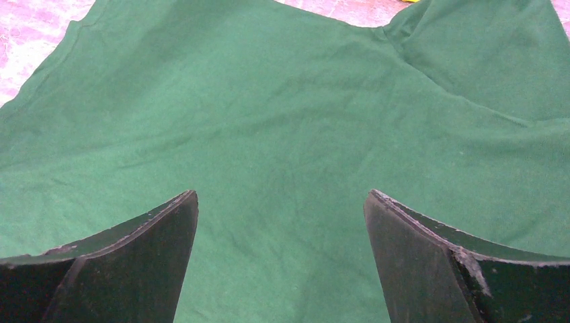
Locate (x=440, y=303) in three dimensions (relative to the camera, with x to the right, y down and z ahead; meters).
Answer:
(0.042, 0.038, 0.078)

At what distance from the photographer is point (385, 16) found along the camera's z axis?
1.103 feet

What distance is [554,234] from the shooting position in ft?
0.793

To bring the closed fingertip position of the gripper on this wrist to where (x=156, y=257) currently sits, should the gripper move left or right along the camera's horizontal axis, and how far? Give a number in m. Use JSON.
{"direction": "left", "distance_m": 0.042}

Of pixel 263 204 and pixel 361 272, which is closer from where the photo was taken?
pixel 361 272

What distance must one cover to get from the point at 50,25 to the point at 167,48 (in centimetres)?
19.8

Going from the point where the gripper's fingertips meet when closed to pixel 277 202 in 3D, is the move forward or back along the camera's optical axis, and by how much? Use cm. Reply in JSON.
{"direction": "forward", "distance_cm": 13.2}

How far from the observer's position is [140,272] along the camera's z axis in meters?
0.089

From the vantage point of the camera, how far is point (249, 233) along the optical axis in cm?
27.5

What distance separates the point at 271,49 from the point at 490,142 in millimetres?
246

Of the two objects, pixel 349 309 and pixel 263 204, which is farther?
pixel 263 204

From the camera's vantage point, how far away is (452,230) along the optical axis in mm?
93

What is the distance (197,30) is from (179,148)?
0.517 ft

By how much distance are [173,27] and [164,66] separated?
5.9 cm

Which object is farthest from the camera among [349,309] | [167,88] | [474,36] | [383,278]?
[167,88]

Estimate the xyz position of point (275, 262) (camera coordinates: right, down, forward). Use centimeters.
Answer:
(-0.8, 9.1, 26.4)

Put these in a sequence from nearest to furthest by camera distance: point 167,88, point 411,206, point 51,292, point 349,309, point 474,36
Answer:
point 51,292 < point 349,309 < point 411,206 < point 474,36 < point 167,88

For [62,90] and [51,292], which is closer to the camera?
[51,292]

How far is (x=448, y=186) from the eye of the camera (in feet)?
0.862

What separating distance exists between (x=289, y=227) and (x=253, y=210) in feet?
0.126

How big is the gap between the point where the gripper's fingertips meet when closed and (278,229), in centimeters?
13.1

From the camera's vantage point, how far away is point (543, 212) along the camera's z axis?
0.247 metres

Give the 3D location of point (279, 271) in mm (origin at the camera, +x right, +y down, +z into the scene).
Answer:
(-4, 98, 261)

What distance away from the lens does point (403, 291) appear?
0.101 metres

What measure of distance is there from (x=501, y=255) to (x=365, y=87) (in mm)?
261

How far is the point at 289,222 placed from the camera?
0.896 feet

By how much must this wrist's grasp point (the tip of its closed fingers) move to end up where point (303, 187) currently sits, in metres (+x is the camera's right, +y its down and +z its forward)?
(0.021, 0.007, 0.132)
